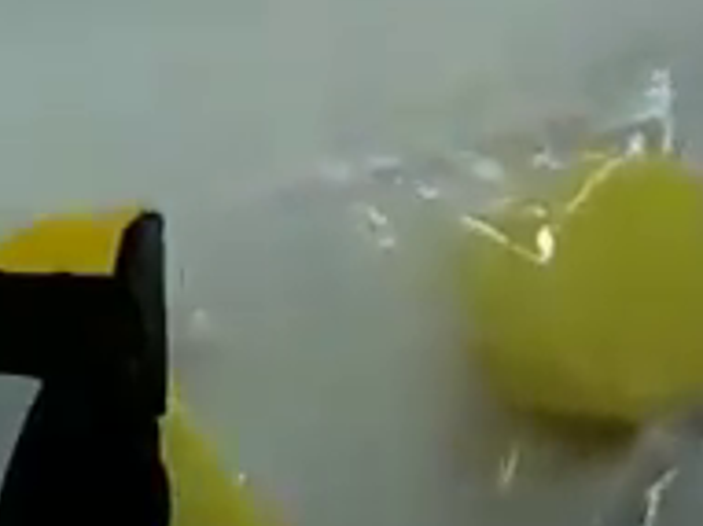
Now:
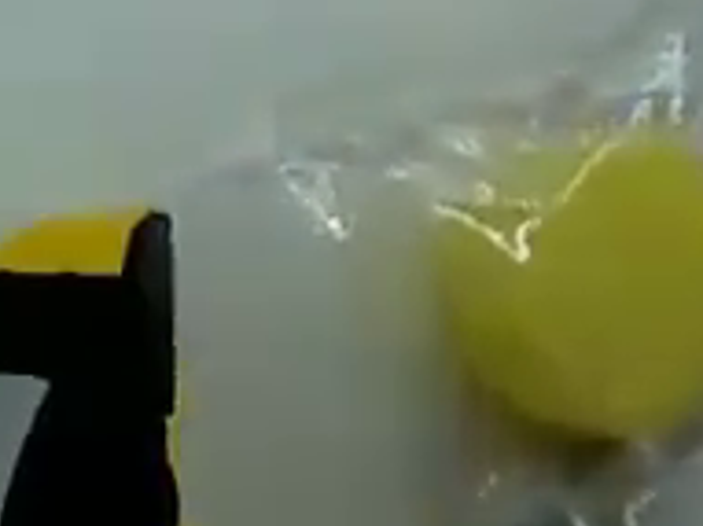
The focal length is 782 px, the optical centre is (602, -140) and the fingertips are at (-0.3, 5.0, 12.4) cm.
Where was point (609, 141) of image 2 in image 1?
[610, 161]
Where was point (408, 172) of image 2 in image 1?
[437, 191]
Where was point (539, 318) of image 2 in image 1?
[554, 316]
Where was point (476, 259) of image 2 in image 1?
[495, 264]
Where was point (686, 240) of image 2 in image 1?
[681, 245]
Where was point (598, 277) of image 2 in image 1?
[607, 280]
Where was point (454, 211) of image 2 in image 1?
[478, 223]
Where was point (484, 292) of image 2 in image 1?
[506, 291]
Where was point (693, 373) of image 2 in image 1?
[698, 365]
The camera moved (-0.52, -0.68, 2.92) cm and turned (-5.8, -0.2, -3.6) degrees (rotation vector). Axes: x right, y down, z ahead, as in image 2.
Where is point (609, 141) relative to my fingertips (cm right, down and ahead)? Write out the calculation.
Match in image 1: (610, 161)
Lens distortion: noticeable, but triangulation still works here
Corrected for the turn = (610, 161) rotated by (5.8, 0.2, 3.6) degrees = (597, 73)
Shift in y = 73 − 141 = -68 px
Pixels from centre = 73 − (-140) = 213 px
Depth = (focal length × move down − pixels from centre × move ahead) / shift = (782 × (-0.68) − 213 × 2.92) / (-68) = (-531.76 − 621.96) / (-68) = -1153.72 / (-68) = 17.0 cm
Right of the camera ≈ 0.1 cm
Down from the camera ≈ 6.4 cm
From the fingertips = (right, down, depth) − fingertips = (0.1, 6.4, 17.0) − (-0.3, 5.0, 12.4) = (0.4, 1.4, 4.6) cm
Would closing now pinch that exact spot? no
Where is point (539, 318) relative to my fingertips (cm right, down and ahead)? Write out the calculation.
Match in image 1: (554, 316)
Lens distortion: noticeable, but triangulation still works here
Corrected for the turn = (554, 316) rotated by (5.8, 0.2, 3.6) degrees = (534, 212)
Shift in y = 212 − 318 = -106 px
Pixels from centre = 212 − (-140) = 352 px
Depth = (focal length × move down − pixels from centre × move ahead) / shift = (782 × (-0.68) − 352 × 2.92) / (-106) = (-531.76 − 1027.84) / (-106) = -1559.6 / (-106) = 14.7 cm
Right of the camera ≈ -1.4 cm
Down from the camera ≈ 9.9 cm
From the fingertips = (right, down, depth) − fingertips = (-1.4, 9.9, 14.7) − (-0.3, 5.0, 12.4) = (-1.1, 4.9, 2.3) cm
Would closing now pinch that exact spot? no
